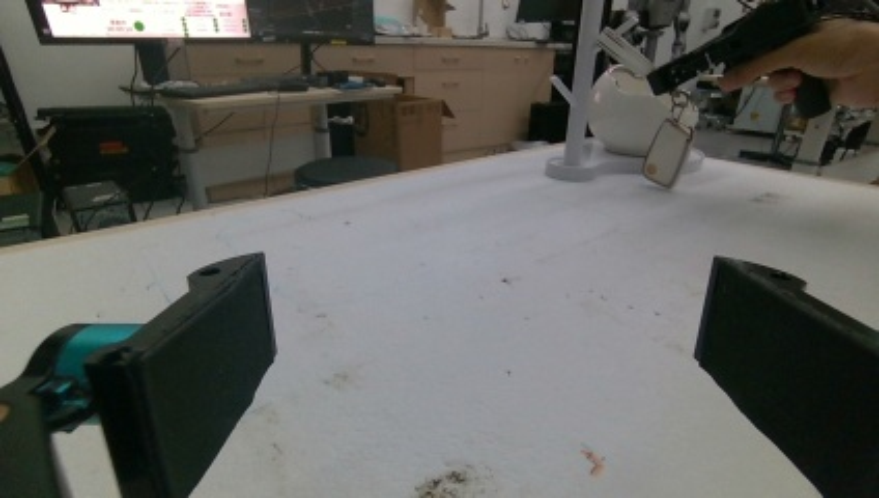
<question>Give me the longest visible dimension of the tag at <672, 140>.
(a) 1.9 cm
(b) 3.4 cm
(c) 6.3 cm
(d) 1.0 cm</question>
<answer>(c)</answer>
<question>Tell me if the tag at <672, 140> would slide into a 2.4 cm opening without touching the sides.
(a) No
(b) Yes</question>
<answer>(a)</answer>
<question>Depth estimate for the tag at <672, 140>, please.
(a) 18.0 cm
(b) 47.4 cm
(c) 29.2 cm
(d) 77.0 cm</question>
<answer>(b)</answer>
